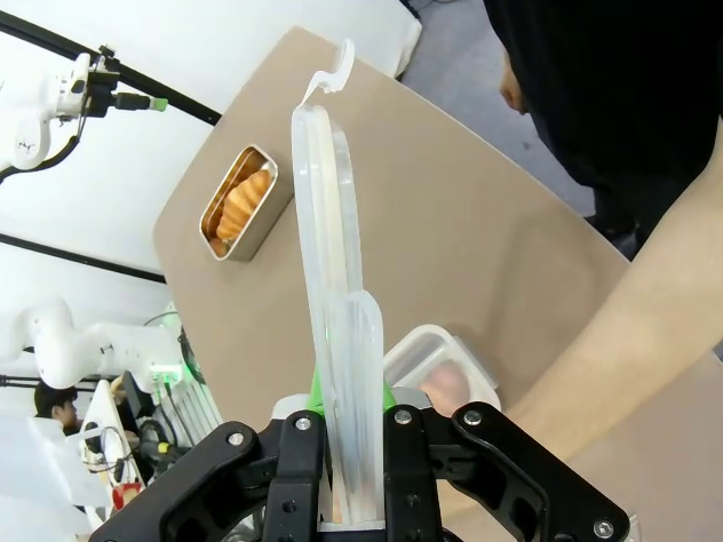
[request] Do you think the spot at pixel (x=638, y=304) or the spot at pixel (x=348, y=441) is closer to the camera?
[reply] The spot at pixel (x=348, y=441) is in front.
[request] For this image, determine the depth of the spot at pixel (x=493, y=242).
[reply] It's 0.459m away.
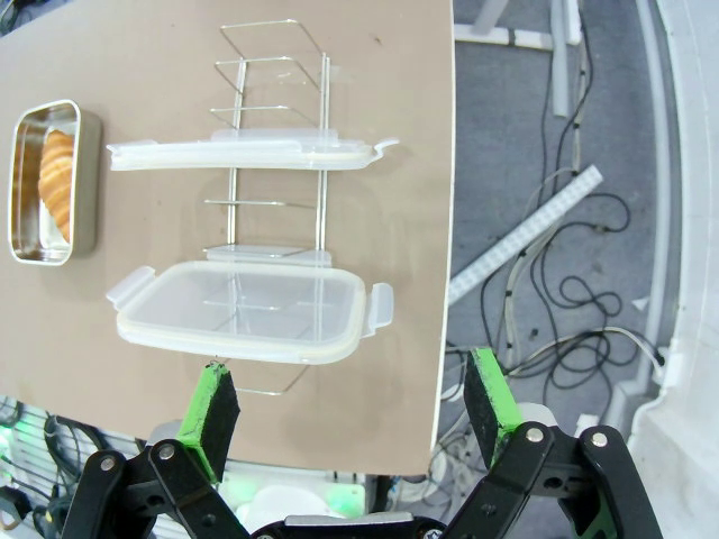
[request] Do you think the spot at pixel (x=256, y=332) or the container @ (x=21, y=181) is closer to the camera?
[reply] The spot at pixel (x=256, y=332) is in front.
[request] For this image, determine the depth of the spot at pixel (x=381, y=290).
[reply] It's 0.385m away.
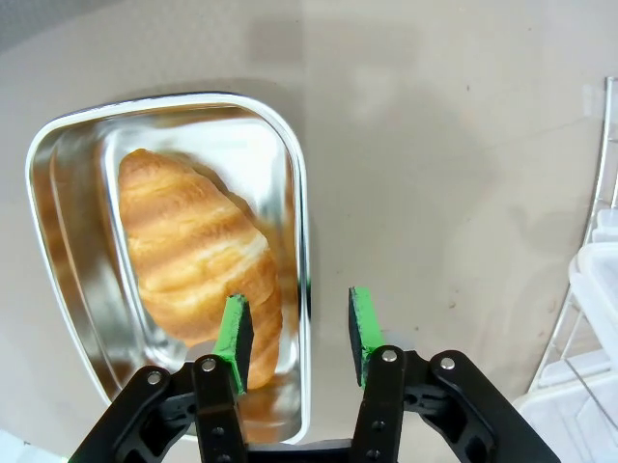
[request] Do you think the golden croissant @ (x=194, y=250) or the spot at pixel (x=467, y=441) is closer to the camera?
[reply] The spot at pixel (x=467, y=441) is in front.
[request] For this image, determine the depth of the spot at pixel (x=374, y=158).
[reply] It's 0.169m away.
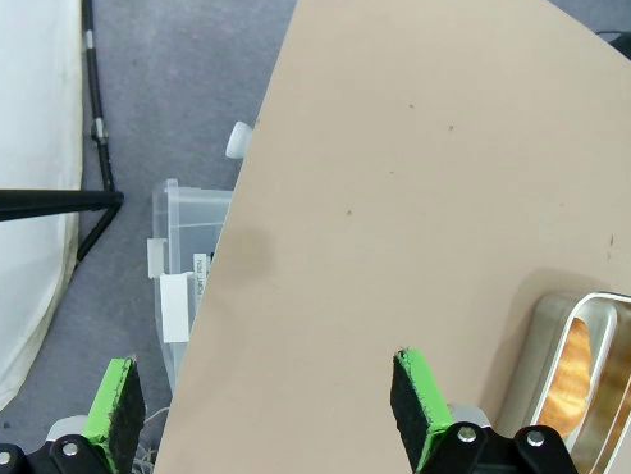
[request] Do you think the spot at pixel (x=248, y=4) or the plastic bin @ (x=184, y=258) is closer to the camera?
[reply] The plastic bin @ (x=184, y=258) is in front.
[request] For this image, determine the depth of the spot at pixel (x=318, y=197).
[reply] It's 0.299m away.
